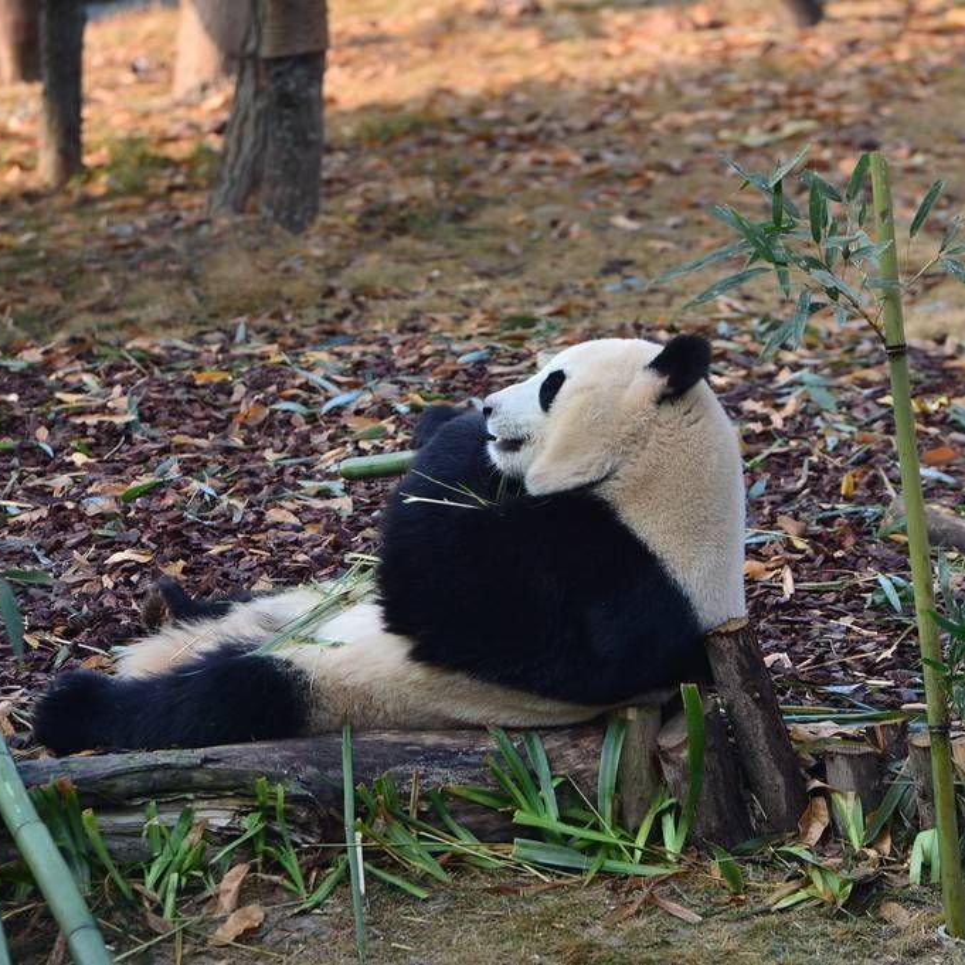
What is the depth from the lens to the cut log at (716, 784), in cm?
594.5
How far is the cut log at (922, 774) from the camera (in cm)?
571.5
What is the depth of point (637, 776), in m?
6.004
